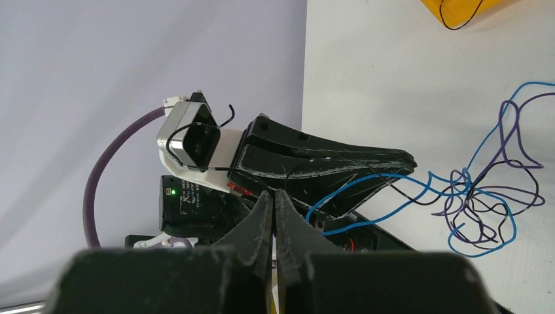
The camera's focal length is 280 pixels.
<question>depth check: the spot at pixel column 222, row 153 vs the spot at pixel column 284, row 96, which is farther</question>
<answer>spot at pixel column 284, row 96</answer>
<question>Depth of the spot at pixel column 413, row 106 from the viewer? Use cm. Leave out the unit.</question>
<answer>40.7</answer>
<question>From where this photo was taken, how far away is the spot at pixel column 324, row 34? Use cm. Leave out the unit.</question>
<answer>64.7</answer>
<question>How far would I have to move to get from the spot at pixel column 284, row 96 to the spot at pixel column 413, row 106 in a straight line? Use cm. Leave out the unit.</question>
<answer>46.2</answer>
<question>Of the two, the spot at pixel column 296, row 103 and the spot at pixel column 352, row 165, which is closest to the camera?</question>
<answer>spot at pixel column 352, row 165</answer>
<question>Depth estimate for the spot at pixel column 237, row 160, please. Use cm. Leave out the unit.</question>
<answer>22.1</answer>
